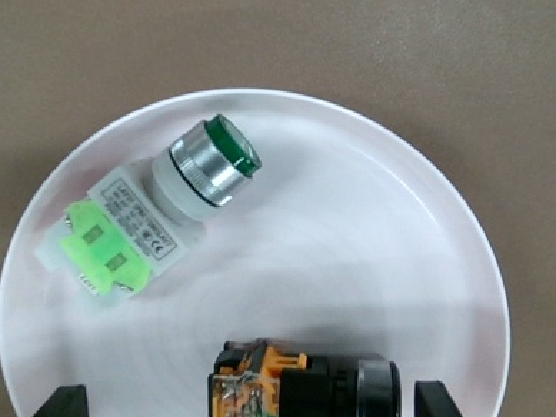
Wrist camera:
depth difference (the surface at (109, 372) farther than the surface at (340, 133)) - 34 mm
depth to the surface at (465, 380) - 206 mm
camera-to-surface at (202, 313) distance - 218 mm
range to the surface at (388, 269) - 206 mm
